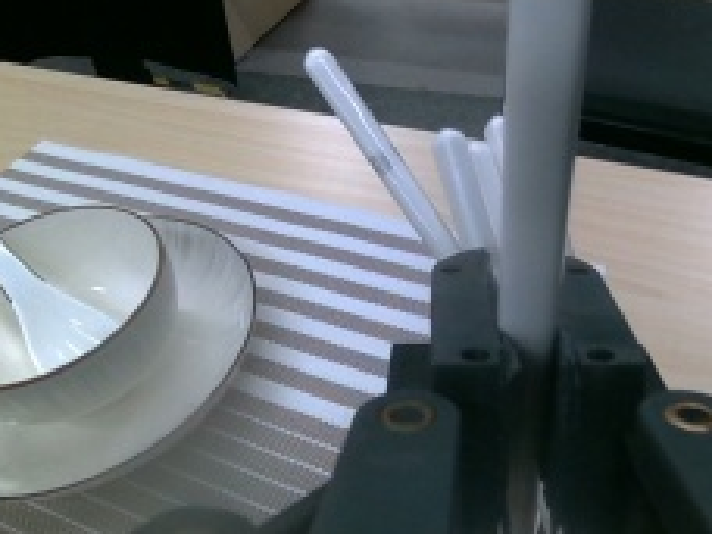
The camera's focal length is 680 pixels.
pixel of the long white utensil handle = (551, 92)
